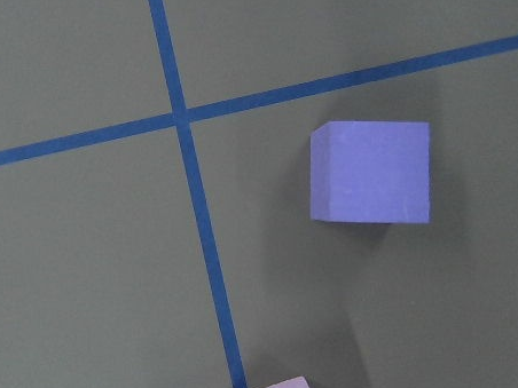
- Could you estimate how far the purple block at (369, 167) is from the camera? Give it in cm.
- ~31.1 centimetres
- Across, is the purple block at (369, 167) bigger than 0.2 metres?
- no
